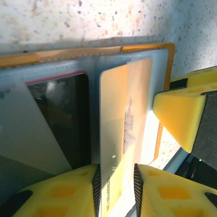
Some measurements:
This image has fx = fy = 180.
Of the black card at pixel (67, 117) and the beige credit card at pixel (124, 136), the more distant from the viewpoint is the beige credit card.
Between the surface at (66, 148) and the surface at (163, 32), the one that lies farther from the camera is the surface at (163, 32).
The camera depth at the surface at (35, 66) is 6.3 centimeters.
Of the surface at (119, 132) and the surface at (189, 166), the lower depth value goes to the surface at (119, 132).
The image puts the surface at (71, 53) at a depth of 7.4 centimeters.
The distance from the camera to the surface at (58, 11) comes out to 6.7 centimeters.
